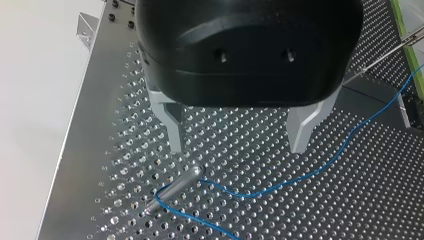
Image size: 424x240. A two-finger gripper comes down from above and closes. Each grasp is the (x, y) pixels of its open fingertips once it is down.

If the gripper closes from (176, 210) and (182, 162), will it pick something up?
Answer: Yes

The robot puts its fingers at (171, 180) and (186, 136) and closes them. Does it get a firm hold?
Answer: No

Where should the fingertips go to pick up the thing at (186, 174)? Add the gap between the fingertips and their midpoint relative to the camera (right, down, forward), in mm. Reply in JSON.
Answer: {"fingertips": [[168, 175], [184, 199]], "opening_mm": 38, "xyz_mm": [-51, 75, 394]}

